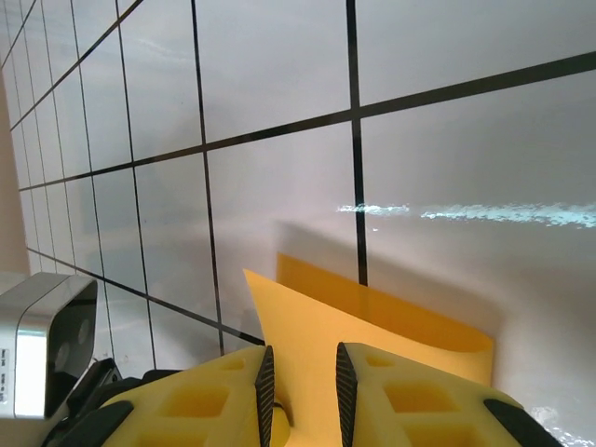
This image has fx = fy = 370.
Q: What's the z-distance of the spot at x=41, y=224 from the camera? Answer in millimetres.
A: About 527 millimetres from the camera.
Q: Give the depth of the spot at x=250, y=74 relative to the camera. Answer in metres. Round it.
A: It's roughly 0.16 metres from the lens.
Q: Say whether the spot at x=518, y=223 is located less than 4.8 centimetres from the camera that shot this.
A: No.
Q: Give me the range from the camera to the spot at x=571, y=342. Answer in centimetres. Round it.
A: Its depth is about 9 centimetres.
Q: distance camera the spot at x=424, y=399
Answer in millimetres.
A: Estimated at 71 millimetres.
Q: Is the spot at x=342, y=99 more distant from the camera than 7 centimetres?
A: Yes.
